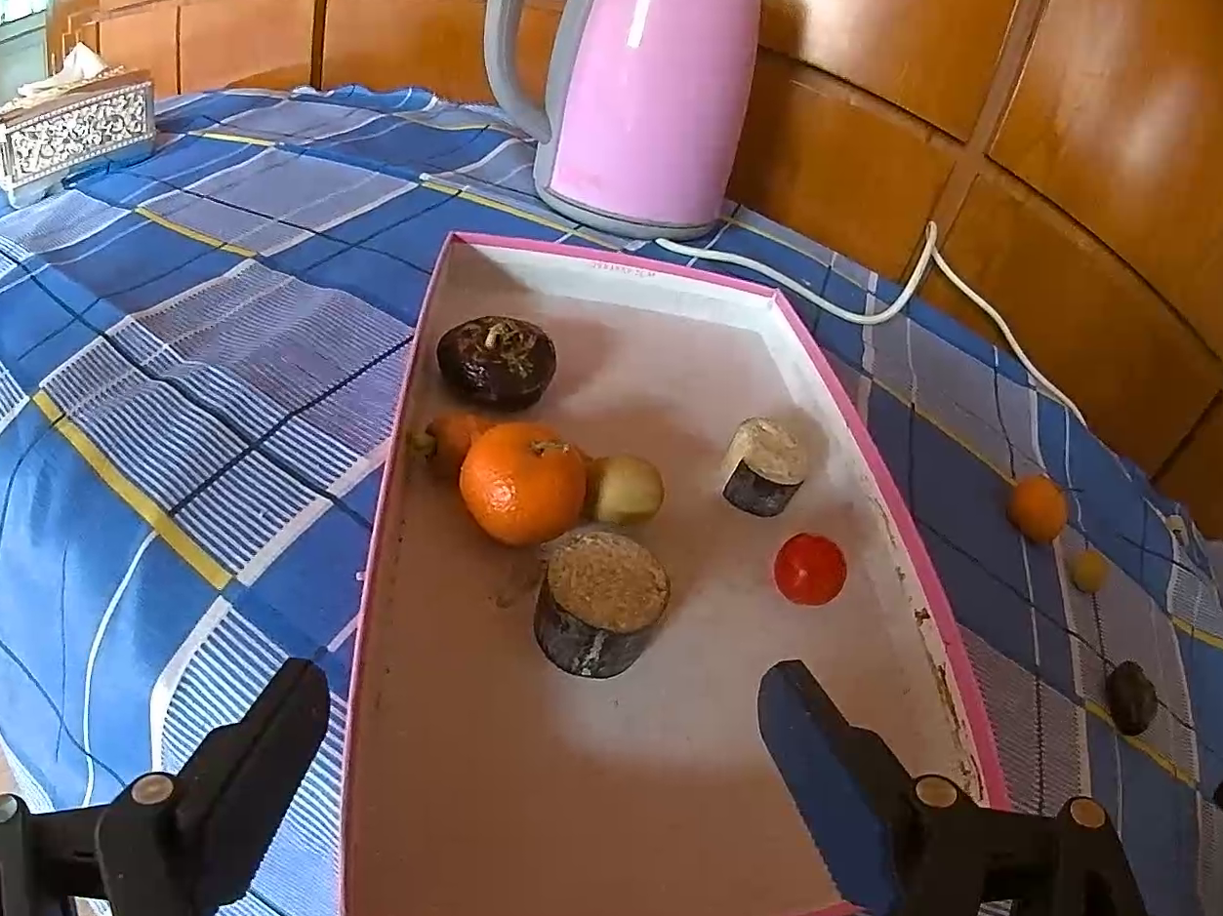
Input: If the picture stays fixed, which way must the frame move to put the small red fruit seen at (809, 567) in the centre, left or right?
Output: right
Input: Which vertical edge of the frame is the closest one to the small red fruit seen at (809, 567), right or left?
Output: right
